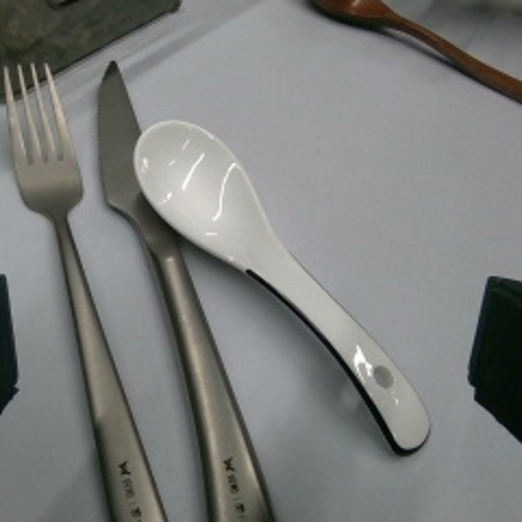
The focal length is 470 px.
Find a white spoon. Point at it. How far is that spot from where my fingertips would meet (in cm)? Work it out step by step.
Where the fingertips would meet: at (240, 292), depth ≈ 11.4 cm
White spoon: at (192, 177), depth ≈ 17.1 cm
Ahead = object depth - fingertip depth = 17.1 - 11.4 = 5.7 cm
Right of the fingertips ≈ -1.2 cm
Down from the fingertips ≈ -3.8 cm
Distance = sqrt(ahead^2 + right^2 + down^2) = sqrt(5.7^2 + (-1.2)^2 + (-3.8)^2) = 7.0 cm
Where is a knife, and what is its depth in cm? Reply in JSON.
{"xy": [233, 477], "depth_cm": 11.8}
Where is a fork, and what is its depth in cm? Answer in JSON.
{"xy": [48, 172], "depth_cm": 18.3}
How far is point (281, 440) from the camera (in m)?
0.131
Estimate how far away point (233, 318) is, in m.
0.155
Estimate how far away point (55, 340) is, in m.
0.143
